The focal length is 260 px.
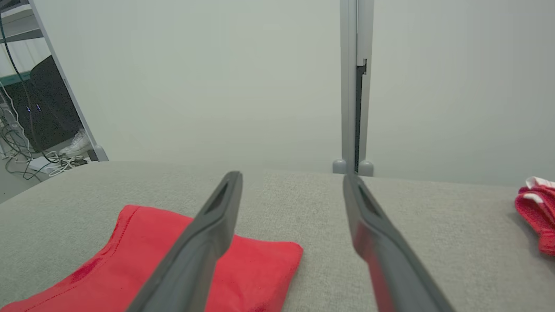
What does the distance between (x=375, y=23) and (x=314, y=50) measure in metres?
0.143

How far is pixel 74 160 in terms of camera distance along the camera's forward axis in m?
1.574

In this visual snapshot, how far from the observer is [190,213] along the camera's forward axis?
1.173 feet

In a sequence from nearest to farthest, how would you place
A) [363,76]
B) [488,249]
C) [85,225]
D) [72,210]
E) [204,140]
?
[488,249]
[85,225]
[72,210]
[363,76]
[204,140]

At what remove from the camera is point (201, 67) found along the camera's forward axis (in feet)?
2.439

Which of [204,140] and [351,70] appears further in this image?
[204,140]

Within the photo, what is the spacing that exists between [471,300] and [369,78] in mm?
503

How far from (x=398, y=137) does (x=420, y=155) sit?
2.93 inches

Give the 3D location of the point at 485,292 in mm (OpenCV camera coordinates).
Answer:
(181, 119, 201)

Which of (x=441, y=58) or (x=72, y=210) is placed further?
(x=441, y=58)

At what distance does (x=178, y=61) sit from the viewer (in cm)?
76.1

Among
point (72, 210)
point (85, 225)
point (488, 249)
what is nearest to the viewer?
point (488, 249)

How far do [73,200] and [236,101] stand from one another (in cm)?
44.8

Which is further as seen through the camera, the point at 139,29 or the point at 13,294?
the point at 139,29

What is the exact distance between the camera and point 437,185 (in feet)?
1.229

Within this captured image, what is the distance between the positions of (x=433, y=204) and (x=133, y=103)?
3.082ft

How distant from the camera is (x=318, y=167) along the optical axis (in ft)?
2.464

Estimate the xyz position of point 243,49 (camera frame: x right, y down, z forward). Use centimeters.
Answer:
(-8.5, -27.3, 67.4)

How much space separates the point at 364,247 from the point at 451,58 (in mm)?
599

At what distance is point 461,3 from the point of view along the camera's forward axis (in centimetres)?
46.9

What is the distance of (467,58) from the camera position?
50.3 centimetres

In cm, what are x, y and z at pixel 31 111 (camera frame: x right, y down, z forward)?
(-144.4, -26.1, 155.9)

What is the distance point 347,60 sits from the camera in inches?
23.36
